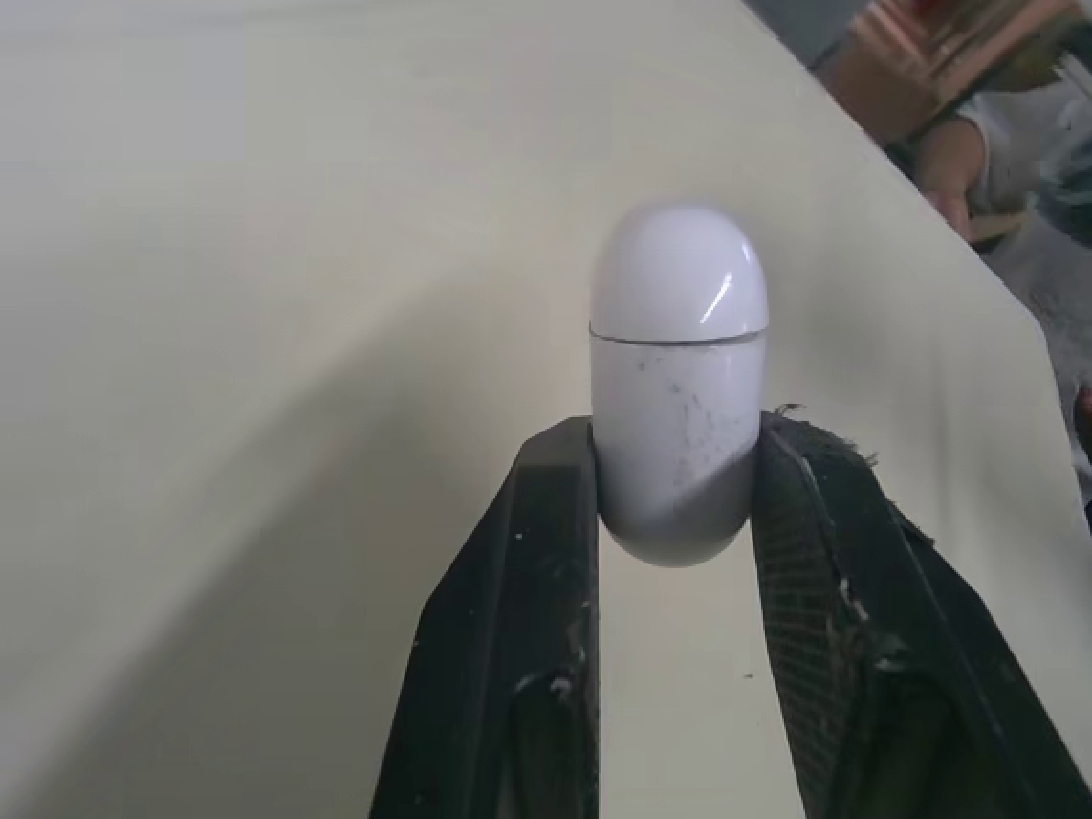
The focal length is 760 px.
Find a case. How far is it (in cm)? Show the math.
Location: (676, 376)
Edges: (678, 205), (678, 565)
Size in the image = 565 - 205 = 360 px
Physical size ≈ 4.1 cm
Distance = focal length * physical size / size in the image = 760 * 4.1 / 360 = 8.7 cm
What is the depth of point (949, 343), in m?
0.46
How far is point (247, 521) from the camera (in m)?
0.14
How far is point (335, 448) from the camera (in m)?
0.16
